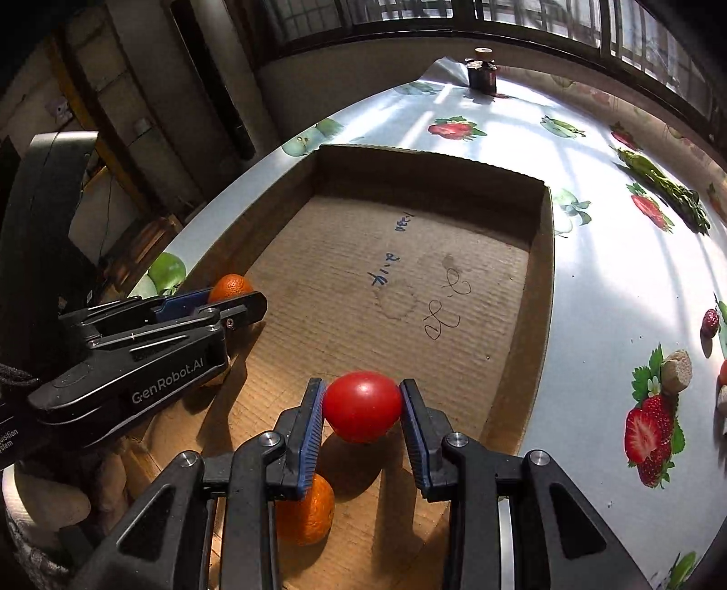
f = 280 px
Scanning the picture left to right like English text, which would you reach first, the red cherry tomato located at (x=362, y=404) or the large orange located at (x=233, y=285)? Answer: the large orange
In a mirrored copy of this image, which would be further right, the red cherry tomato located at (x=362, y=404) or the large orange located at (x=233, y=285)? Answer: the large orange
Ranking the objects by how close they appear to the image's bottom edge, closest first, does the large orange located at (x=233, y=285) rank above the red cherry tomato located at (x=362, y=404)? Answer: no
